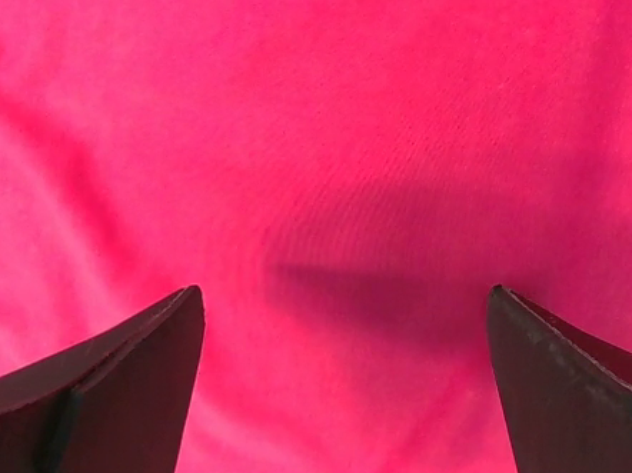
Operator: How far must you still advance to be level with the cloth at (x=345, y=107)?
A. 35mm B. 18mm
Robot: A.
